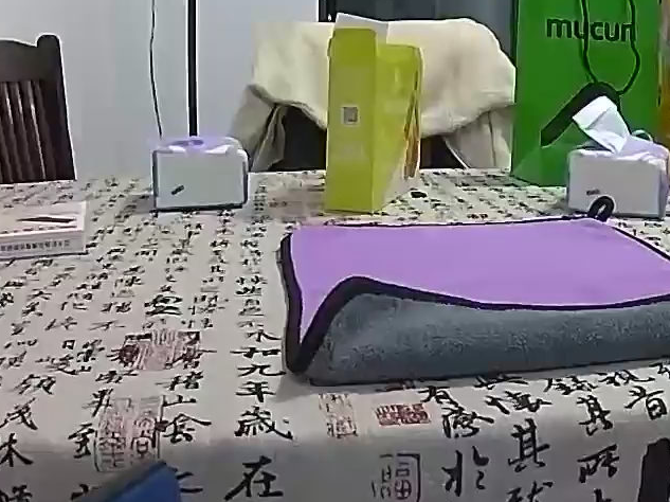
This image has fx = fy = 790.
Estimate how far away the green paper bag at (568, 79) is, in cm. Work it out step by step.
True size ~ 18.2 cm
Edge pixels: (517, 78), (659, 82)
Size in pixels = sqrt((659 - 517)**2 + (82 - 78)**2) = 142 px
Depth = focal length * true size / size in pixels = 790 * 18.2 / 142 = 101.3 cm
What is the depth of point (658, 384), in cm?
36.5
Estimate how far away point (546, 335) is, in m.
0.385
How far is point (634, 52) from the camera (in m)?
0.948
